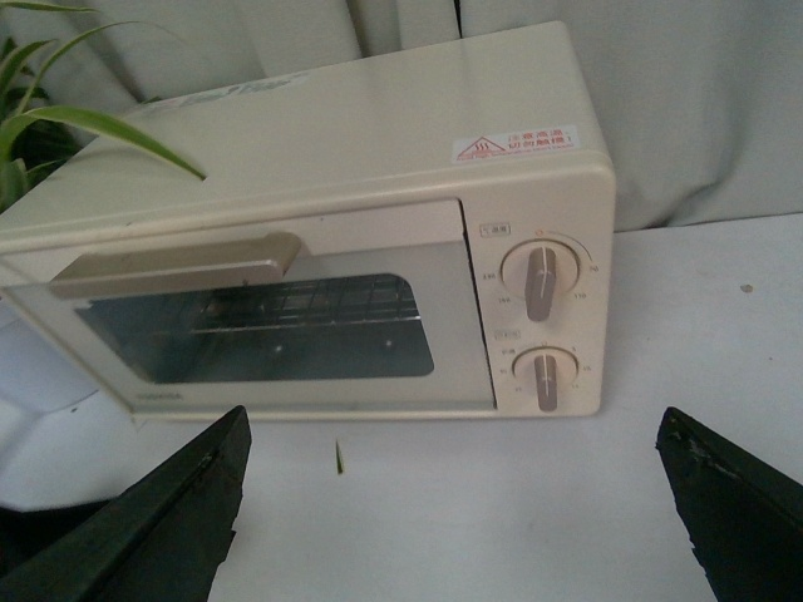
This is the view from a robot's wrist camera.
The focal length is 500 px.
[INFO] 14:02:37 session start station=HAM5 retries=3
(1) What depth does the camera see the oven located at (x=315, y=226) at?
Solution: 23.3 centimetres
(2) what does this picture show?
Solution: A closed cream toaster oven on a white surface, seen between two dark gripper fingers.
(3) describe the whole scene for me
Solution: A cream-coloured toaster oven with two knobs on its right side sits on a white surface in front of a pale curtain. Green plant leaves hang over its top left, and a white round object is partly visible at the left edge. Two dark gripper fingers reach in from the bottom corners.
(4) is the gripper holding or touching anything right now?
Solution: No, the fingers are open with nothing between them.
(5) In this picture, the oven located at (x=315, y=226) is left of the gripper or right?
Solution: left
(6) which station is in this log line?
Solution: HAM5
